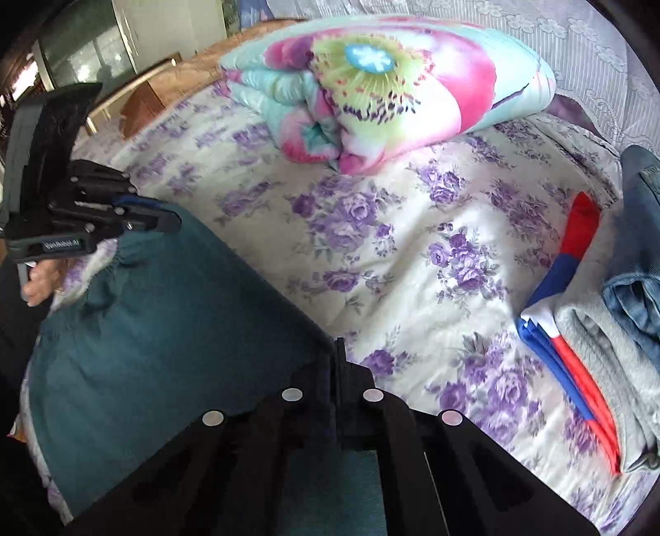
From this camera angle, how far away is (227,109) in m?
0.288

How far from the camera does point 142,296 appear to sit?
0.154 m

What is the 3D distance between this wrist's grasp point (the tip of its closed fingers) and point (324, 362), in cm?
3.0

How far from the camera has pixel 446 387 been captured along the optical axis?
123mm

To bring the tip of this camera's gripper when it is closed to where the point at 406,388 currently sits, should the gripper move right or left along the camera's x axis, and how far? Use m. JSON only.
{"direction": "right", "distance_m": 0.040}

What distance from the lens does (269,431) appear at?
6.0 cm

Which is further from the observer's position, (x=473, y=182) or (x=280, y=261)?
(x=473, y=182)

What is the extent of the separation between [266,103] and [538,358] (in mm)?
345

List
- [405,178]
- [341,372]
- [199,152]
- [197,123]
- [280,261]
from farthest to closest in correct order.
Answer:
[197,123], [199,152], [405,178], [280,261], [341,372]

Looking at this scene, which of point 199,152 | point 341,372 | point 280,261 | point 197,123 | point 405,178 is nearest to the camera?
point 341,372

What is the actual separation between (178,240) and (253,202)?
0.211ft

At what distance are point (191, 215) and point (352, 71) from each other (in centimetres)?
15.3

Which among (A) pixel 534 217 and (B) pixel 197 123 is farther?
(B) pixel 197 123

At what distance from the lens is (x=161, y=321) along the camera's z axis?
14.6 centimetres

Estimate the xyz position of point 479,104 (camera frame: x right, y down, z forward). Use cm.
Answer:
(14.0, -16.7, 16.6)

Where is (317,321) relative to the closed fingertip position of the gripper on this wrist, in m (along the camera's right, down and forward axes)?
(-0.009, -0.013, 0.018)

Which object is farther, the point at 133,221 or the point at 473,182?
the point at 473,182

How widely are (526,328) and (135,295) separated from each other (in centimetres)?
28.1

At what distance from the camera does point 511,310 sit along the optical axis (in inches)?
5.41

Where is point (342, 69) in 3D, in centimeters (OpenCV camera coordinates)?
(0.7, -13.9, 12.4)

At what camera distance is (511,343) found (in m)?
0.128

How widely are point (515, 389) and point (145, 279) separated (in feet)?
0.880

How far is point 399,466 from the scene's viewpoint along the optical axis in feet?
0.158

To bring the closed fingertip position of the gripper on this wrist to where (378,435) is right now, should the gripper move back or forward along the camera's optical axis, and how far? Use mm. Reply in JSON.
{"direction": "back", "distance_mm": 63}

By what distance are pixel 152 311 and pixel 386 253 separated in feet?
0.554

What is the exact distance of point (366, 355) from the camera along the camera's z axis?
0.137m

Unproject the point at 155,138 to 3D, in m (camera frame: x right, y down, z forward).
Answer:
(-0.283, -0.229, 0.287)
